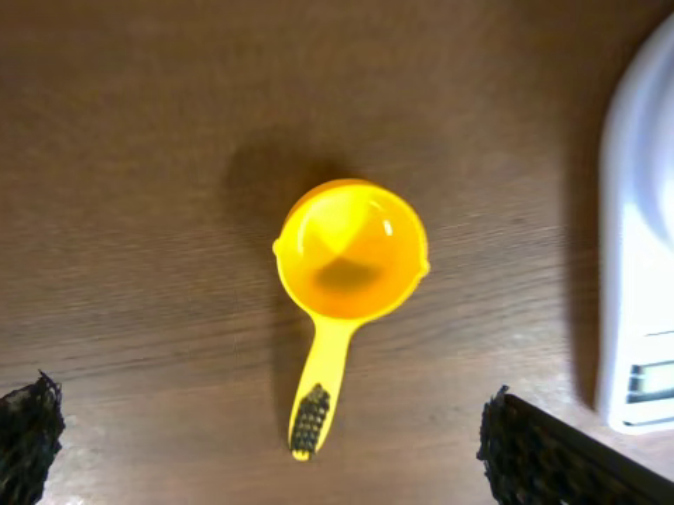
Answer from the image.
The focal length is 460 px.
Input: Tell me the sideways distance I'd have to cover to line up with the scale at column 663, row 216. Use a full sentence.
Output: Measured left/right from the fingertips, the scale at column 663, row 216 sits 6.7 inches to the right.
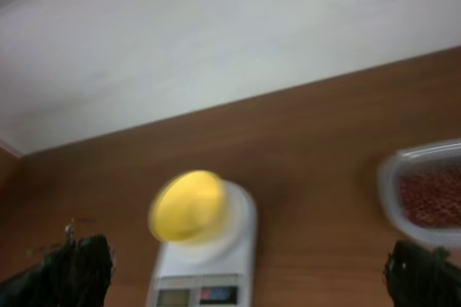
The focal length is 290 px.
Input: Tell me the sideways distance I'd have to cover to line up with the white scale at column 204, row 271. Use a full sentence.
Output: Measured left/right from the fingertips, the white scale at column 204, row 271 sits 2.8 inches to the left.
